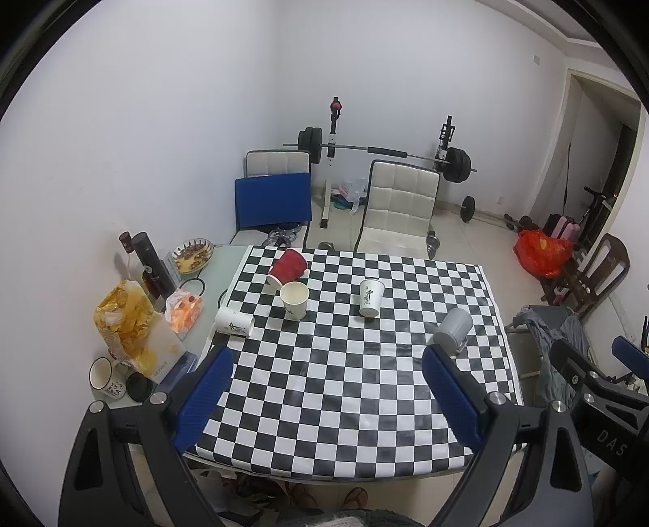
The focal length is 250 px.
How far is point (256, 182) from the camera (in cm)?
132.1
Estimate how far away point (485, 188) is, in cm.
228.1
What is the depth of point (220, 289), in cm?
73.5
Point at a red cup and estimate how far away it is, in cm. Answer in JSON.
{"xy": [291, 264], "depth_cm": 72.8}
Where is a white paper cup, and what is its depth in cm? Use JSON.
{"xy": [294, 293], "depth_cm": 62.6}
